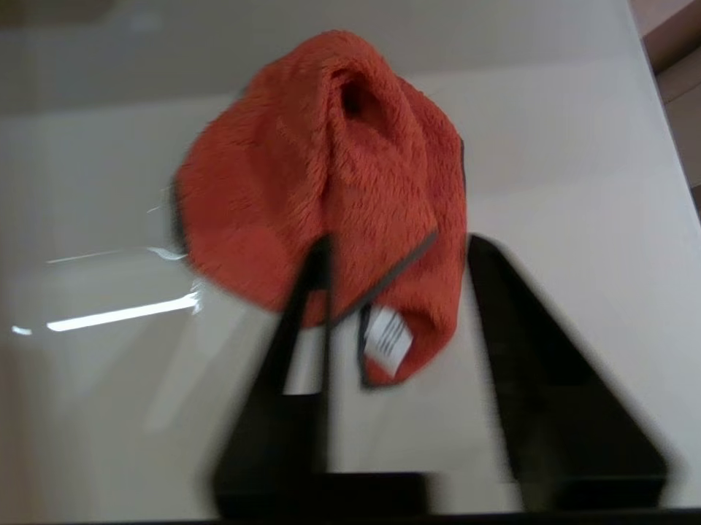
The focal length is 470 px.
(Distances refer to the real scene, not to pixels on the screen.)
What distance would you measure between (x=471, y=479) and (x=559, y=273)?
0.11 m

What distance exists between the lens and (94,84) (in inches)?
8.54

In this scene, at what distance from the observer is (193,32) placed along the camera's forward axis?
0.744ft

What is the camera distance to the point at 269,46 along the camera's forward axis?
231 mm

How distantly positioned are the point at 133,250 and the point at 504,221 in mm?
177

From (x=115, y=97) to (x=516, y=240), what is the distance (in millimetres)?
203

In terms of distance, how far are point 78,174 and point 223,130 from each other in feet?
0.22

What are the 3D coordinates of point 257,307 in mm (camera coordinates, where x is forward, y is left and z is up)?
(215, 42, -21)

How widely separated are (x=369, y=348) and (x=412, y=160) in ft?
0.28

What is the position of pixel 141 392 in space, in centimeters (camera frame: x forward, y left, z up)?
(20.3, 8.9, -5.6)

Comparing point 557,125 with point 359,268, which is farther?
point 557,125

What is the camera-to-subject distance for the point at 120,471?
7.79 inches

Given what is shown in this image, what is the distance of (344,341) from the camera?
0.705ft

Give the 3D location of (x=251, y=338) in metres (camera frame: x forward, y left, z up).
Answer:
(0.213, 0.044, -0.034)

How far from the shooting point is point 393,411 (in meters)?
0.22

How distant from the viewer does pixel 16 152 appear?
209 mm

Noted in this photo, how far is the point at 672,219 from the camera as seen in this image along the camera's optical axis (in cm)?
25.1

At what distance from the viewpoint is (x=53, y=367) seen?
0.657 feet

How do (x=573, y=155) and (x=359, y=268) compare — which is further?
(x=573, y=155)
